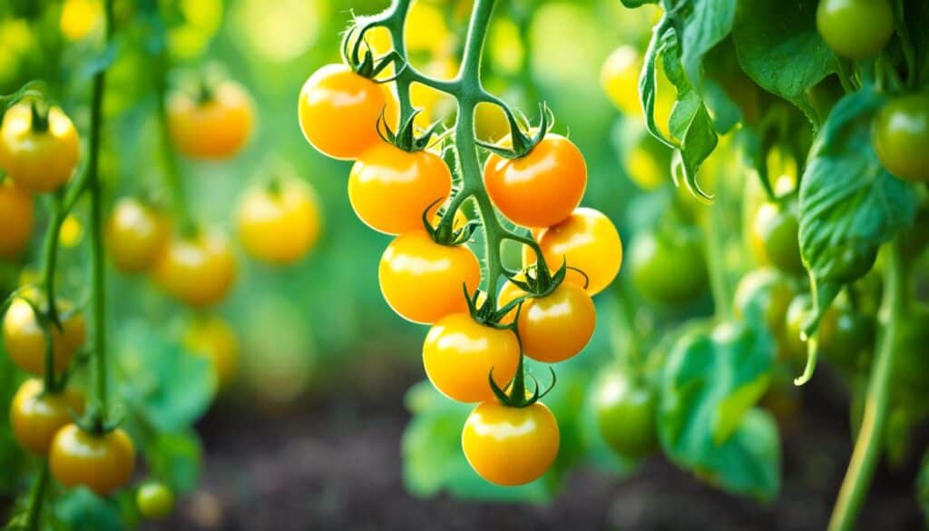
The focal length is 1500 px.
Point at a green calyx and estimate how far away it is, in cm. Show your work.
Location: (523, 136)
Endpoints: (494, 153), (552, 115)
Size in pixels = √((552 − 494)² + (153 − 115)²) = 69 px
Actual size ≈ 1.9 cm
Distance from the camera = focal length × actual size ÷ size in pixels = 1500 × 1.9 ÷ 69 = 41.3 cm
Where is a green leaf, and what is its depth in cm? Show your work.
Location: (848, 199)
Endpoints: (820, 312), (863, 89)
Size in pixels = √((863 − 820)² + (312 − 89)²) = 227 px
Actual size ≈ 5.6 cm
Distance from the camera = focal length × actual size ÷ size in pixels = 1500 × 5.6 ÷ 227 = 37.0 cm
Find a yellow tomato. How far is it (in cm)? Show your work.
Location: (510, 442)
Endpoints: (462, 443), (560, 441)
Size in pixels = √((560 − 462)² + (443 − 441)²) = 98 px
Actual size ≈ 2.6 cm
Distance from the camera = focal length × actual size ÷ size in pixels = 1500 × 2.6 ÷ 98 = 39.8 cm
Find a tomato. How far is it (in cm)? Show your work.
Location: (397, 187)
Endpoints: (348, 195), (451, 179)
Size in pixels = √((451 − 348)² + (195 − 179)²) = 104 px
Actual size ≈ 2.7 cm
Distance from the camera = focal length × actual size ÷ size in pixels = 1500 × 2.7 ÷ 104 = 38.9 cm
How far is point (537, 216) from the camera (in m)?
0.402
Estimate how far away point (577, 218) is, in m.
0.417
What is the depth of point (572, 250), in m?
0.410
